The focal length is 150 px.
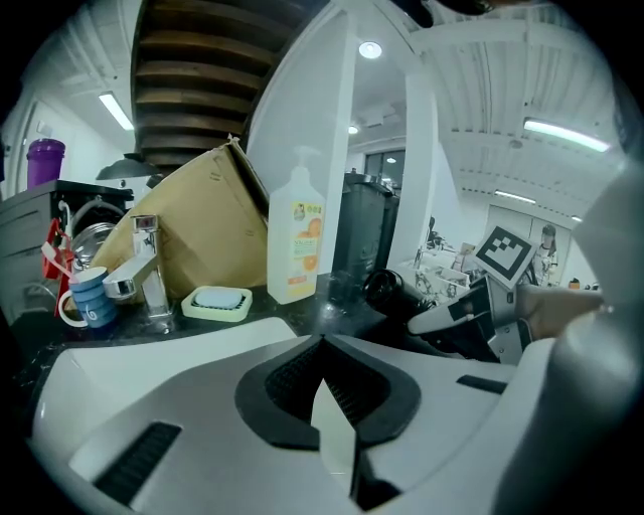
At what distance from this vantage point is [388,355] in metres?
0.073

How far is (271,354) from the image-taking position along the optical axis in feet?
0.247

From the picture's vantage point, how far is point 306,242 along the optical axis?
0.281 m

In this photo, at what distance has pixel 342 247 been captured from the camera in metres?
0.990

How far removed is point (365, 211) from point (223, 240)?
89.9cm

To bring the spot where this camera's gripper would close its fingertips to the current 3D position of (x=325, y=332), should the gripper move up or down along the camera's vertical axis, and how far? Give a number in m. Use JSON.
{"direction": "down", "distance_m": 0.069}

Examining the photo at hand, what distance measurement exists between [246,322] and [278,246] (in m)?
0.147

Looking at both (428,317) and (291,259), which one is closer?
(428,317)

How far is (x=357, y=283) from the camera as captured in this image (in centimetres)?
44.3

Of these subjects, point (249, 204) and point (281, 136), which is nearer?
point (249, 204)

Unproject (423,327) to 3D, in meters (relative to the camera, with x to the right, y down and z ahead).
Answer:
(0.134, 0.090, 0.168)

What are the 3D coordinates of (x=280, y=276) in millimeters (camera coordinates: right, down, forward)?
(-77, 33, 283)

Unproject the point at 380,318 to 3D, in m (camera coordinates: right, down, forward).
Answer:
(0.122, 0.122, 0.286)

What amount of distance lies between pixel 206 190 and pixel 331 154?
614mm

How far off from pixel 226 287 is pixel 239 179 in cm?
22.7

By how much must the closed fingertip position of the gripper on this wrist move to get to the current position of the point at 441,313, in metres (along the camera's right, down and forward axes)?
(0.142, 0.015, 0.045)

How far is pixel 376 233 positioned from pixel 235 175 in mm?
1073

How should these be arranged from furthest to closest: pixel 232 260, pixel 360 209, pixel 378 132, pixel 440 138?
pixel 378 132 > pixel 440 138 > pixel 360 209 > pixel 232 260

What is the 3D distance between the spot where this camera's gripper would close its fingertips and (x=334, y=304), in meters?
0.219

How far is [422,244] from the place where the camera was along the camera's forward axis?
114.9 cm

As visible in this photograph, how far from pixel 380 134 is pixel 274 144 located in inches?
170.10

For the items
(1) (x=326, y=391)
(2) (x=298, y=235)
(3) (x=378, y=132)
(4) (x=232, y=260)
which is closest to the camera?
(1) (x=326, y=391)

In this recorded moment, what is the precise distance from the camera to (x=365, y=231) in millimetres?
1020

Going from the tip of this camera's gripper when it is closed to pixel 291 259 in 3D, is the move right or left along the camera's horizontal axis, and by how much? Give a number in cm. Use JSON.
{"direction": "left", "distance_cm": 6.1}

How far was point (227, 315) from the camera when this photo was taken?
222mm

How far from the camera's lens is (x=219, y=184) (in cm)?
21.7

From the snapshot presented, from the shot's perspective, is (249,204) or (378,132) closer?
(249,204)
